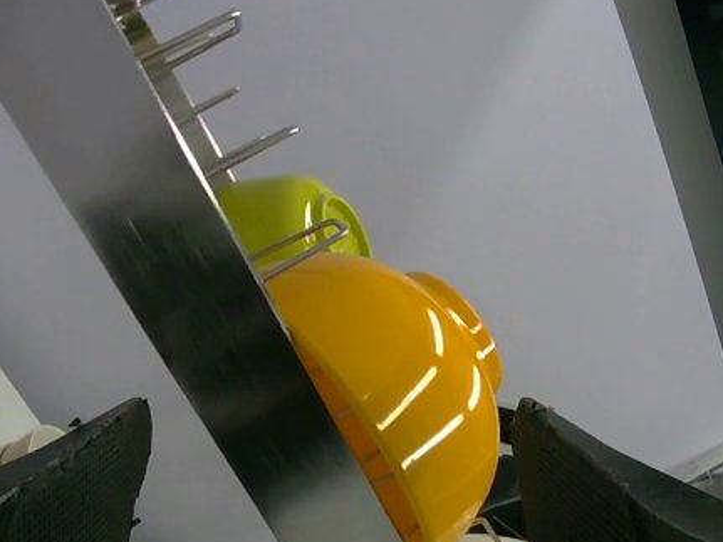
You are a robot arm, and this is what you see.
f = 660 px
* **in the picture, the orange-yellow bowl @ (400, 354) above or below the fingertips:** above
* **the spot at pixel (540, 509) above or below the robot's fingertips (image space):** below
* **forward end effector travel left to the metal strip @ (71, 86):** 5.6 cm
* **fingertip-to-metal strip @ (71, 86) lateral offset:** left by 5.5 cm
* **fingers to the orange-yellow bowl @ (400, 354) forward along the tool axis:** 3.5 cm
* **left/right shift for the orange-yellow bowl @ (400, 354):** right by 2.0 cm
